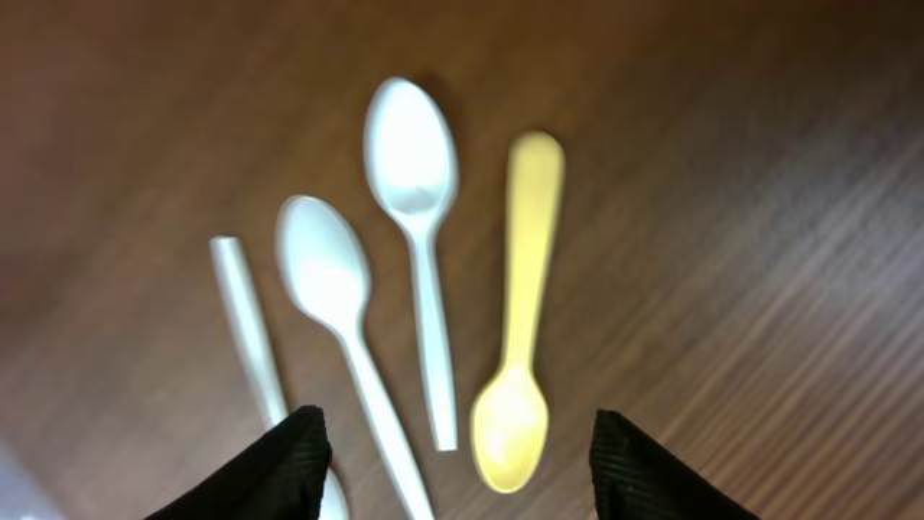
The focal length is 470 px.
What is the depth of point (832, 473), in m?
0.213
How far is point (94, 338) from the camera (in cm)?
23.1
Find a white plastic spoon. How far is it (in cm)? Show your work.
Location: (412, 174)
Opposite edges: (400, 79), (446, 450)
Span in pixels = √((446 − 400)² + (450 − 79)²) = 374 px
Physical span ≈ 17.1 cm
Distance from the camera = focal length × physical span / span in pixels = 470 × 17.1 / 374 = 21.5 cm
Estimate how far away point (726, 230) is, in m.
0.211
